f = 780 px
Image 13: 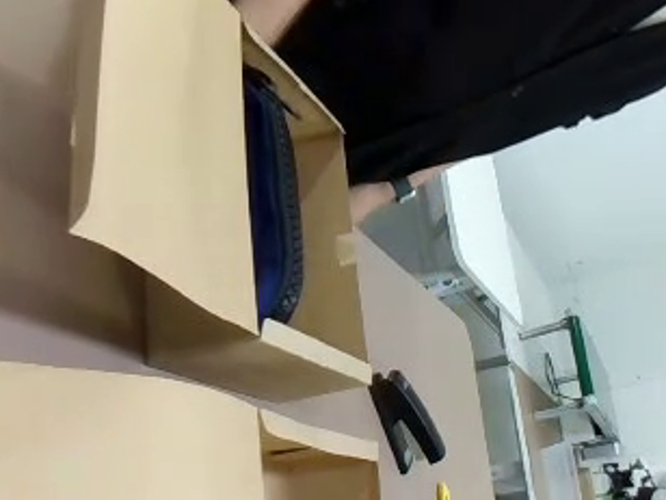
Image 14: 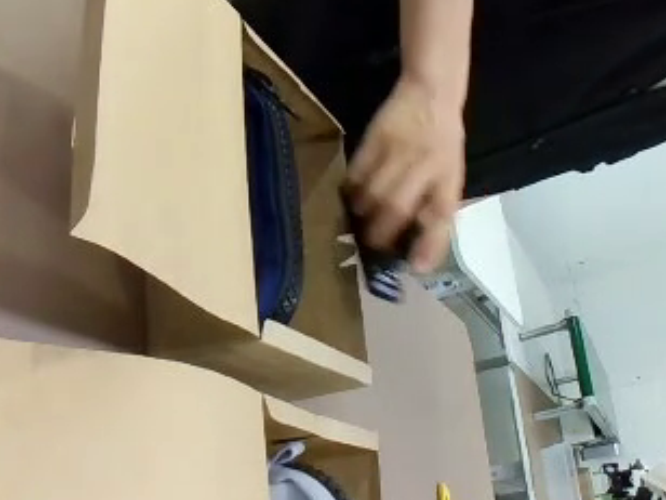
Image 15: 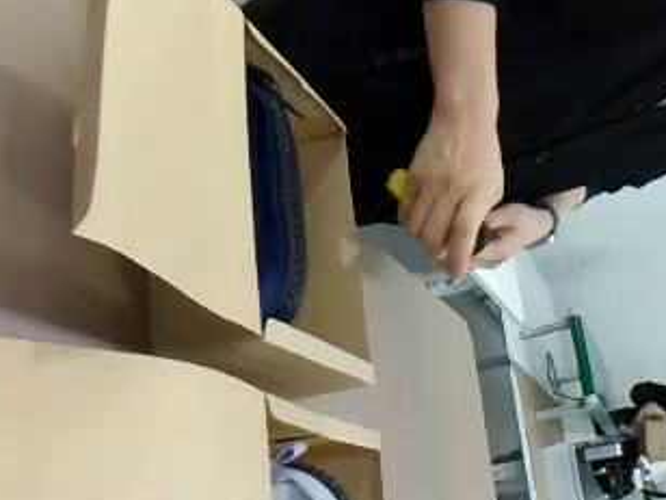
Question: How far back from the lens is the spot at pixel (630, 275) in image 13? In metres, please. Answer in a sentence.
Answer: The camera is 3.73 m from the spot at pixel (630, 275) in image 13.

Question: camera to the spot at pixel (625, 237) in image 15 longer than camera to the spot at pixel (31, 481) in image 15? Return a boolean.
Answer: true

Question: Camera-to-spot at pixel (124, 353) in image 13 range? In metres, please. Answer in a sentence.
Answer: That's 0.48 m.

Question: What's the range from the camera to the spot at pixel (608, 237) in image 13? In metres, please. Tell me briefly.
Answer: Close to 3.66 m.

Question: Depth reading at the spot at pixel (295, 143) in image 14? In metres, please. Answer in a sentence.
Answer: The depth is 0.62 m.

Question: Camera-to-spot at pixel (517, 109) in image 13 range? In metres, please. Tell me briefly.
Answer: 0.79 m.

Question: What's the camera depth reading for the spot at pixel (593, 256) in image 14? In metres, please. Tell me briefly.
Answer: Around 3.81 m.

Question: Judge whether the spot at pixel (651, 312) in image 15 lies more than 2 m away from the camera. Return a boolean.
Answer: true

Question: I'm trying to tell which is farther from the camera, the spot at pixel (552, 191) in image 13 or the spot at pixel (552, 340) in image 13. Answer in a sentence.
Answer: The spot at pixel (552, 191) in image 13 is the farther one.

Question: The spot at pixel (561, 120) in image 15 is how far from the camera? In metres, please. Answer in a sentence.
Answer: It's about 0.76 m away.

